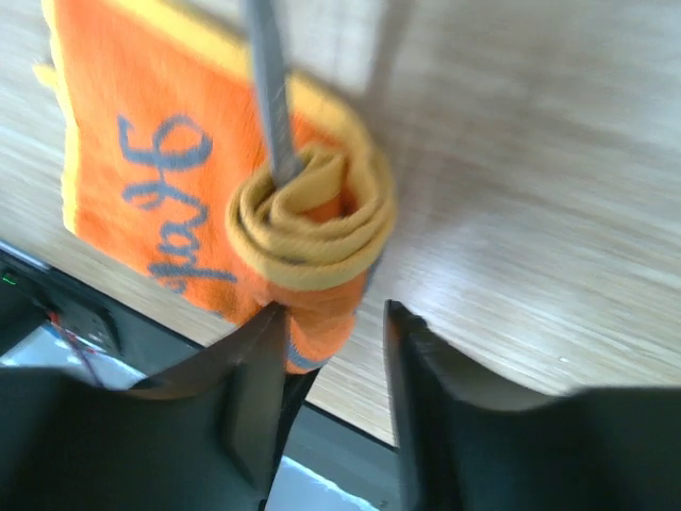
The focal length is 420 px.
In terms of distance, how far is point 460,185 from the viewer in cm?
13.7

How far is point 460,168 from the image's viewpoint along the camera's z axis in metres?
0.133

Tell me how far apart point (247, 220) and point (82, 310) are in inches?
12.20

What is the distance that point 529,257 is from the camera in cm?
14.2

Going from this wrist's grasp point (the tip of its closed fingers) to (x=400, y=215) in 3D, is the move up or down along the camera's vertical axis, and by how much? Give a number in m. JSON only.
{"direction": "up", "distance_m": 0.033}

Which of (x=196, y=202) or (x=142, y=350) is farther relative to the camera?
(x=142, y=350)

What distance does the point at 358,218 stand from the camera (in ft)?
0.404

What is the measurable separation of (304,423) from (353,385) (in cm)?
8.9

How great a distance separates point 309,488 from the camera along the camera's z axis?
41.3 centimetres

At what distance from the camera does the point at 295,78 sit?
0.447 feet

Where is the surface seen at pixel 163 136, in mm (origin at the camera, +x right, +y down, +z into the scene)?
(-73, -48, 169)

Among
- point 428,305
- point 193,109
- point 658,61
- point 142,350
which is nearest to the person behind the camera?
point 658,61

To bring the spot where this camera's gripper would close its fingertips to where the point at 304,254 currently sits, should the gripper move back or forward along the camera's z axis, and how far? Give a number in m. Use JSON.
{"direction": "back", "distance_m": 0.026}

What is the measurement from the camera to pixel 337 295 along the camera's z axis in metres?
0.135

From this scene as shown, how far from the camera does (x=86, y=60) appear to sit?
0.160m

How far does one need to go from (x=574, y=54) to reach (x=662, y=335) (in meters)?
0.098

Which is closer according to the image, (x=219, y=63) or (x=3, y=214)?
(x=219, y=63)

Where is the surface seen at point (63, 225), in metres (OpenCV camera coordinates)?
(-0.198, -0.021, 0.292)

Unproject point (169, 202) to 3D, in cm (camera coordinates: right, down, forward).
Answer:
(-7.9, -2.4, 19.1)

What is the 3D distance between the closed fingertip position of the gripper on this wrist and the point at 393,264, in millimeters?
36

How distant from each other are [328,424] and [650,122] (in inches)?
10.45

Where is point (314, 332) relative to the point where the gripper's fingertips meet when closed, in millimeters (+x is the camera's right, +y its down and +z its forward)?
(-8, 11, 7)

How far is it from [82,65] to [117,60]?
0.019 m

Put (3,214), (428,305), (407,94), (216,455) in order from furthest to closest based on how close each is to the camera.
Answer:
(3,214), (428,305), (407,94), (216,455)

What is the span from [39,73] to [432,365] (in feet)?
0.726

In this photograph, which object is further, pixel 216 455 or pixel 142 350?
pixel 142 350

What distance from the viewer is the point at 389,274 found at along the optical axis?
0.177m
